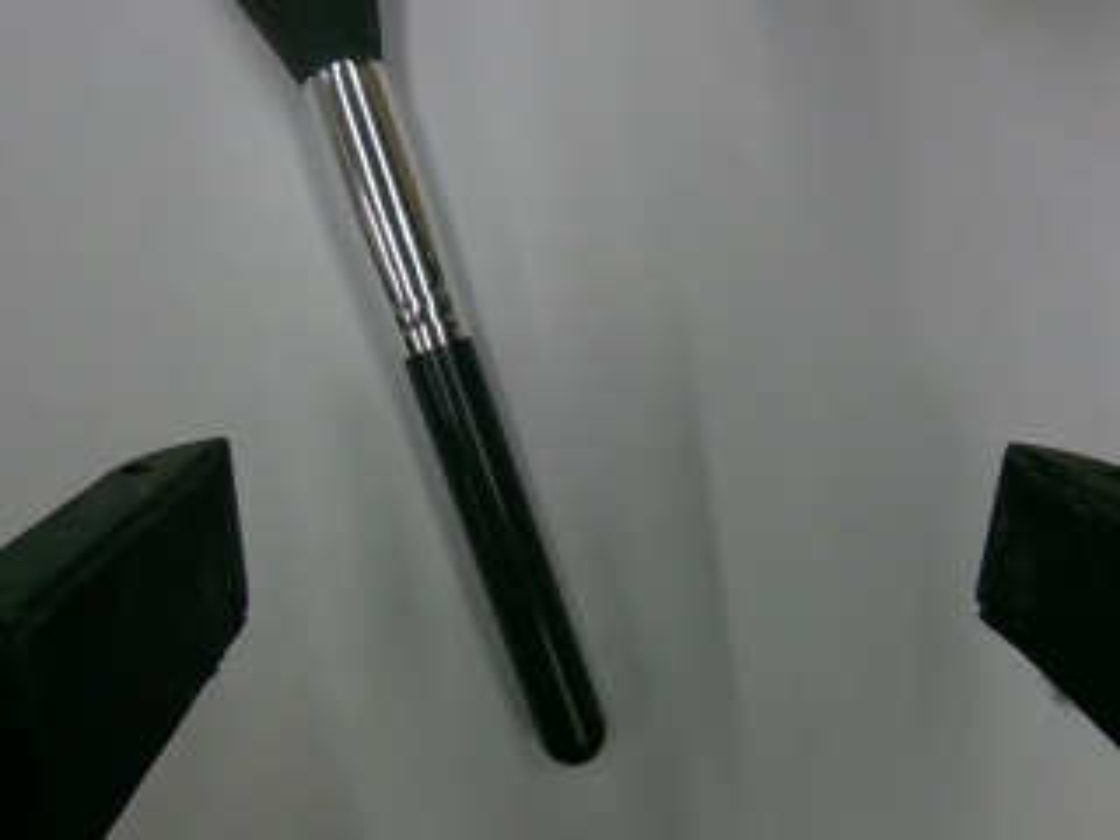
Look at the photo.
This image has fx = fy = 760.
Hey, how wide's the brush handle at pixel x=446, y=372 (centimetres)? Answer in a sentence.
It measures about 1.1 centimeters.

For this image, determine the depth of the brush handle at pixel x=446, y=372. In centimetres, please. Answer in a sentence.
It's 11.7 centimeters away.

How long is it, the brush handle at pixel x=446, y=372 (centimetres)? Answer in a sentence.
I'd guess 7.0 centimeters.

